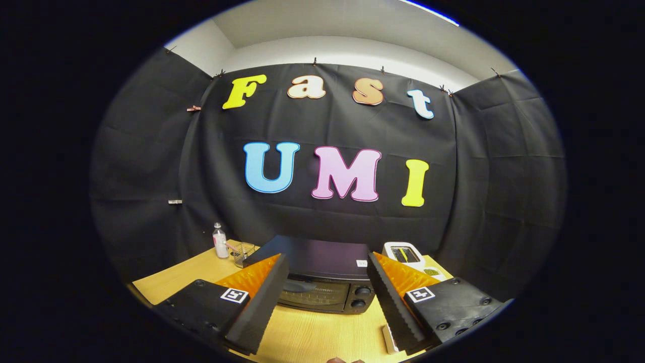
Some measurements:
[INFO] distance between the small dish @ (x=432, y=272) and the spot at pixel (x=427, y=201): 51.7 cm
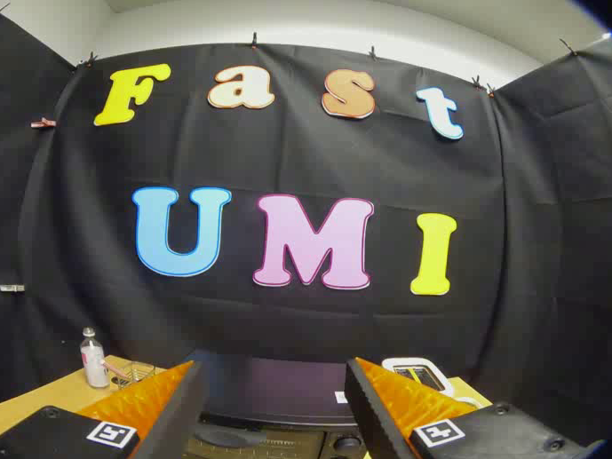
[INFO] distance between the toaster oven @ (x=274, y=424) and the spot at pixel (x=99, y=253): 82.9 cm
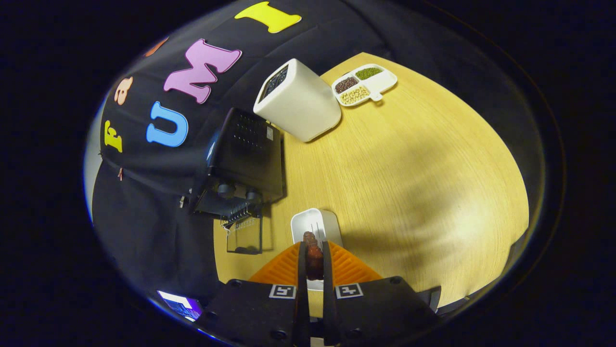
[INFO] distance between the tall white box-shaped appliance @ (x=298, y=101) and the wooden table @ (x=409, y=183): 23.9 cm
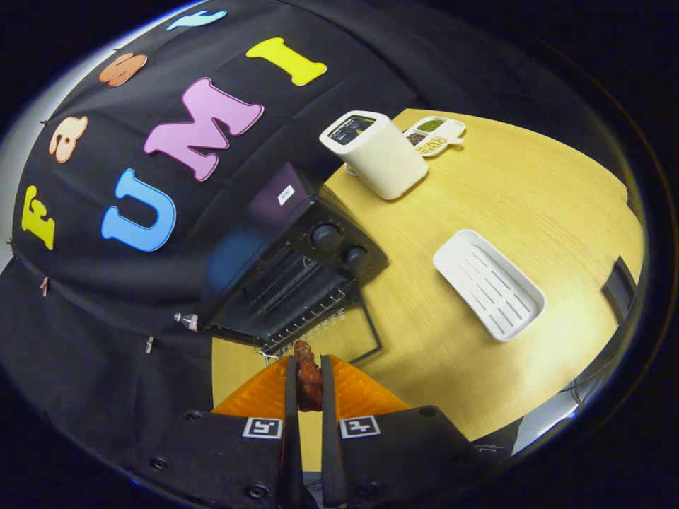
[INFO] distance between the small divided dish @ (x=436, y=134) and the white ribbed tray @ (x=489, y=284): 39.9 cm
